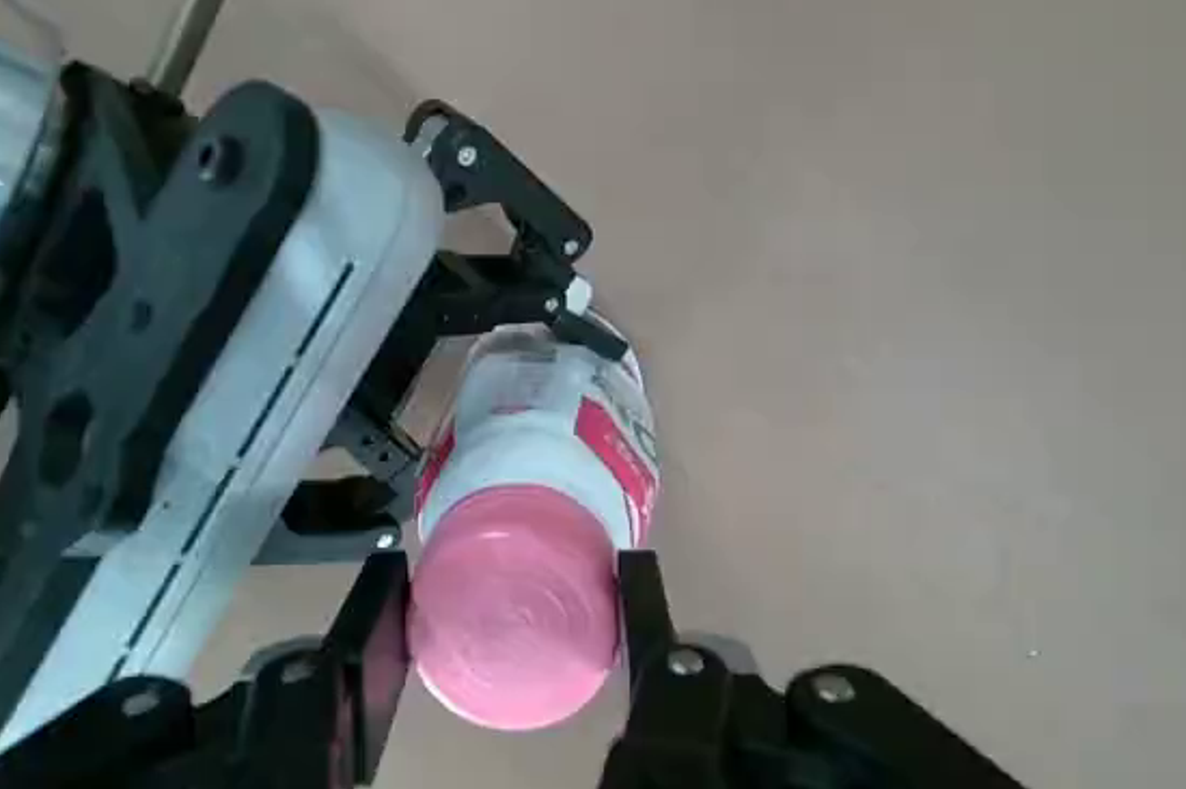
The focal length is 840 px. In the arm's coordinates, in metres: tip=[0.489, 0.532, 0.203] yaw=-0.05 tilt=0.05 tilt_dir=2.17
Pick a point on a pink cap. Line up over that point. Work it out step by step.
Pink cap: pixel (509, 602)
Where the gripper would land: (517, 585)
Gap right in the picture ≈ 0.000 m
Gap up in the picture ≈ 0.002 m
Picture right, in the arm's axes = (cos(yaw), sin(yaw)) = (cos(-0.05), sin(-0.05)) = (0.999, -0.050)
Picture up, in the arm's axes = (-sin(yaw), cos(yaw)) = (0.050, 0.999)
Move = gap right * picture right + gap up * picture up = 0.000 * (0.999, -0.050) + 0.002 * (0.050, 0.999) = (0.000, 0.002) m
New position = tip + move = (0.489, 0.532) + (0.000, 0.002) = (0.489, 0.534) m
Distance to move = sqrt(0.000^2 + 0.002^2) = 0.002 m
Already lined up (within 0.02 m)? 0.002 < 0.02, so yes
